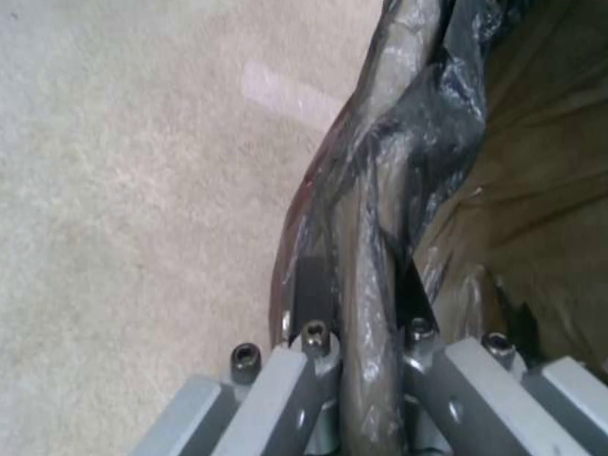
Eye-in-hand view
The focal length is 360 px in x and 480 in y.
the surface at (65, 400) distance from viewpoint (centimetres): 32.9
the surface at (26, 83) z distance from camera (centimetres): 39.7
farther object (the surface at (189, 304) | the surface at (91, 3)): surface at (91, 3)
depth at the surface at (251, 323) (centimetres): 38.2
closer to camera (the surface at (221, 114) vs the surface at (80, 203)): surface at (80, 203)
3D dist the surface at (80, 203) to the surface at (251, 323) (centimetres): 20.3
